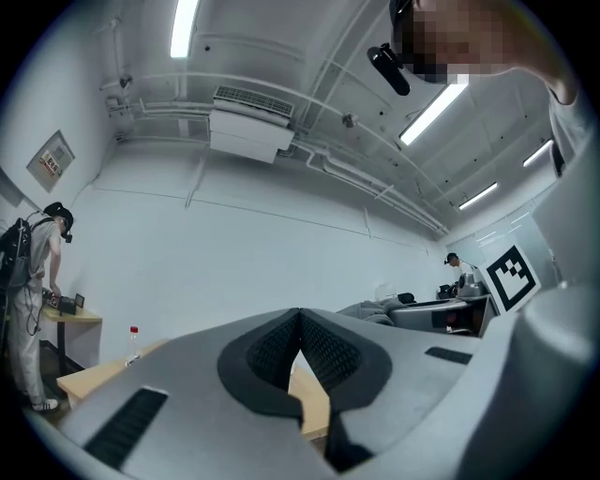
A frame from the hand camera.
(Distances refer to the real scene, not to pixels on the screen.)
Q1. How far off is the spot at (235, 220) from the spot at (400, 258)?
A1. 2.94 metres

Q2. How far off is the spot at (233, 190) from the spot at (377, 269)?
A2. 2.36 metres

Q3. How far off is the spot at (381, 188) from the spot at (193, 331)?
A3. 3.16 metres

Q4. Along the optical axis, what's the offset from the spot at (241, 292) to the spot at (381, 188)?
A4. 0.97 metres

